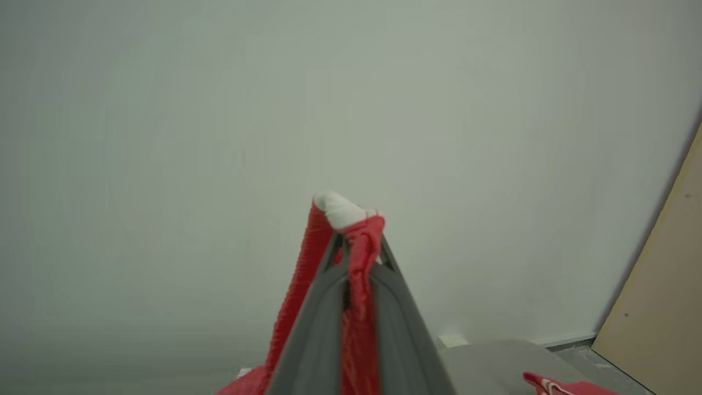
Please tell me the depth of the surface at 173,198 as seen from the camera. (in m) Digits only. 0.433
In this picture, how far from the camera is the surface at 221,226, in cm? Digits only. 46.9
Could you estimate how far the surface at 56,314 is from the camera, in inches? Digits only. 16.7
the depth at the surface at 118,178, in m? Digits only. 0.402
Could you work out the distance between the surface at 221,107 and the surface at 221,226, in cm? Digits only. 20.2
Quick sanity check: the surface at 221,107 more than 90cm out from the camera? no
